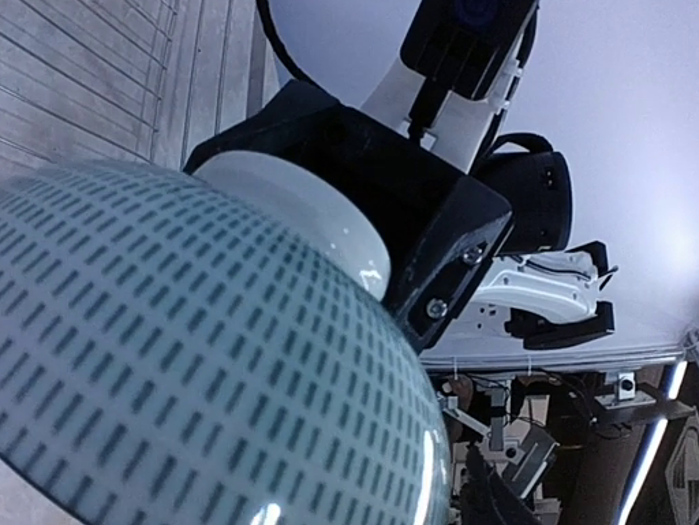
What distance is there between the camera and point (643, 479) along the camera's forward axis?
3761 mm

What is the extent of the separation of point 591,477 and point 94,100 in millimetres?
5258

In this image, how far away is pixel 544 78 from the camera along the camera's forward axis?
654mm

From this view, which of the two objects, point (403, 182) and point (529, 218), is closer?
point (403, 182)

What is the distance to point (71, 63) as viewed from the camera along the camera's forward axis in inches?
11.52

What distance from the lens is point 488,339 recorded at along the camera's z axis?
91.8 centimetres

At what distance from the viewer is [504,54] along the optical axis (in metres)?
0.14

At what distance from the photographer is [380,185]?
16.7 centimetres

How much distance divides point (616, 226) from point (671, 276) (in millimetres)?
161

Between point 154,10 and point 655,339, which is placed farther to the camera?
point 655,339

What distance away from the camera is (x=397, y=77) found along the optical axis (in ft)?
0.56

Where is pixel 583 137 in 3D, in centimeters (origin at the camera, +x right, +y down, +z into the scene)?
(36.9, -19.3, 68.1)

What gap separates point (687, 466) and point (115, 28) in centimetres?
485.9

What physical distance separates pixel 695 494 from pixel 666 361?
3.81 meters

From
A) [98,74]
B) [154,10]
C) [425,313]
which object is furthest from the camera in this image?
[154,10]

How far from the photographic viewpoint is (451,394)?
41.44 inches

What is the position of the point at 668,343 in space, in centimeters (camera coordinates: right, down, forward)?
(63.7, 16.8, 81.2)

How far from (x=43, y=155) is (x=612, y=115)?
73.9 cm

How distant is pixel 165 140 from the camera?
1.356 ft

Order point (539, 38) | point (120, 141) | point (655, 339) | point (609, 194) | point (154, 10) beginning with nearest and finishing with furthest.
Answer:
point (120, 141), point (154, 10), point (539, 38), point (609, 194), point (655, 339)

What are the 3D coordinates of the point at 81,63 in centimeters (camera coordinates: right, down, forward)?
(-20.2, -14.8, 30.2)

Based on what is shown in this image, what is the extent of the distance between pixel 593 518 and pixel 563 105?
4.86m

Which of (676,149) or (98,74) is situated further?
(676,149)
